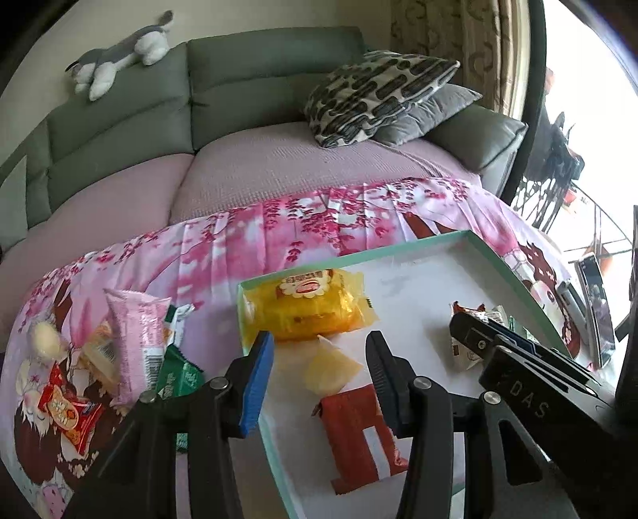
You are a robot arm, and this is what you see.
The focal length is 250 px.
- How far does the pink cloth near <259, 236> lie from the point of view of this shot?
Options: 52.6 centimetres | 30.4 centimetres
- 30.4 centimetres
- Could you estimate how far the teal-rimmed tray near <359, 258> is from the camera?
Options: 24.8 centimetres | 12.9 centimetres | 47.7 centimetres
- 24.8 centimetres
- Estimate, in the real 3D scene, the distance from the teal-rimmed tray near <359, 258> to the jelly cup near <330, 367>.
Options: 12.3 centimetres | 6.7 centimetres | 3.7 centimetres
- 12.3 centimetres
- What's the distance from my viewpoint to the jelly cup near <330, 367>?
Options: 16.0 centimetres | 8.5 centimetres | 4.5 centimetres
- 16.0 centimetres
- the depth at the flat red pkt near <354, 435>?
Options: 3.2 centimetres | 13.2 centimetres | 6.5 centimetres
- 13.2 centimetres
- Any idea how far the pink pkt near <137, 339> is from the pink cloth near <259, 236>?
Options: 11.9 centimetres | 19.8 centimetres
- 19.8 centimetres
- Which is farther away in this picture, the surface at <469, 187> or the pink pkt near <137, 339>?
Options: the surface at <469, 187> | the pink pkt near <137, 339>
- the surface at <469, 187>
